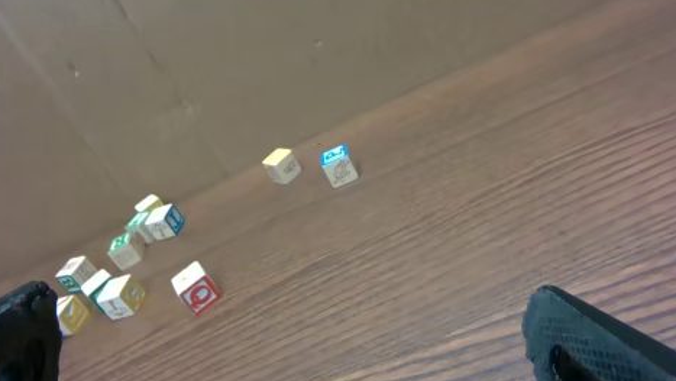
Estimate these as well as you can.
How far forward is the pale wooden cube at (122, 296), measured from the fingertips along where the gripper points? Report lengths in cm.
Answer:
Roughly 28.5 centimeters.
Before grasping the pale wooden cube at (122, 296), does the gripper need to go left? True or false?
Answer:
True.
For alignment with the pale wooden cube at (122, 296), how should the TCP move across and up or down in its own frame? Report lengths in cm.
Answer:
Left: 18.3 centimeters, down: 26.9 centimeters.
